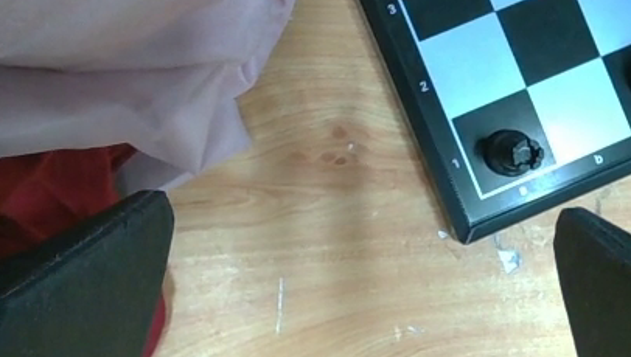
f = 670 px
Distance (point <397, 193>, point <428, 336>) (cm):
6
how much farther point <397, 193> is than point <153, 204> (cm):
13
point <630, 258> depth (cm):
11
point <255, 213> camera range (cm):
27
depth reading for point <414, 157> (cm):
27
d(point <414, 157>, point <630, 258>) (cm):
16
